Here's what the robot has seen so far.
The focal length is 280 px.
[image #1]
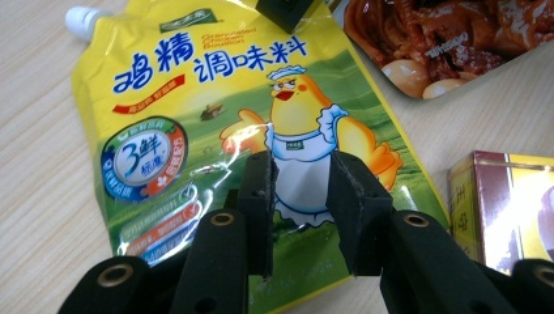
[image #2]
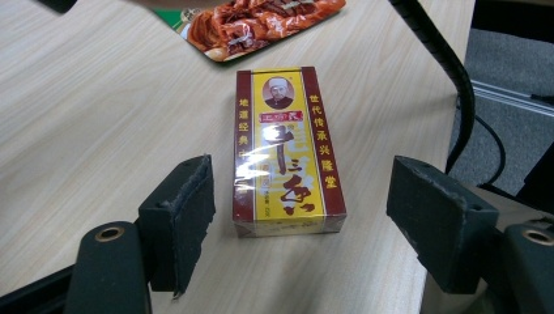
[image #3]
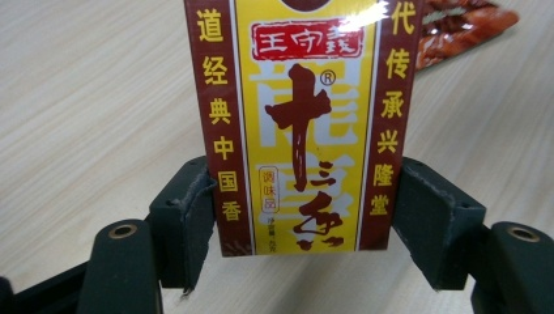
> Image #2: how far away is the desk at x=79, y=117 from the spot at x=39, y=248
10.1 cm
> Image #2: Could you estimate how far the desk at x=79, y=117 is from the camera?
21.7 cm
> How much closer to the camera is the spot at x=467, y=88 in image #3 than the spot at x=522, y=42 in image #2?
114.6 cm
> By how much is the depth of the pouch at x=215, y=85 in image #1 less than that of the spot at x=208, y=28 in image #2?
13.6 cm
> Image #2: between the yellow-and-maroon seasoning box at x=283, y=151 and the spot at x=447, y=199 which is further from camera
The yellow-and-maroon seasoning box at x=283, y=151
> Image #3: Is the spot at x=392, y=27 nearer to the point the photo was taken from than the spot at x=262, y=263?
Yes
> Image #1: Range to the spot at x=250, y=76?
13.5 cm
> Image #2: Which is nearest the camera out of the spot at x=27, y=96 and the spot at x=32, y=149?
The spot at x=32, y=149
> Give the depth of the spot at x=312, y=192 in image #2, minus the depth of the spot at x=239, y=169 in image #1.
3.8 cm
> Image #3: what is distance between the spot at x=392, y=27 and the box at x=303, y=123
3.2 cm
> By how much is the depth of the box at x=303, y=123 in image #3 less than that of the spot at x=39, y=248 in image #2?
8.2 cm
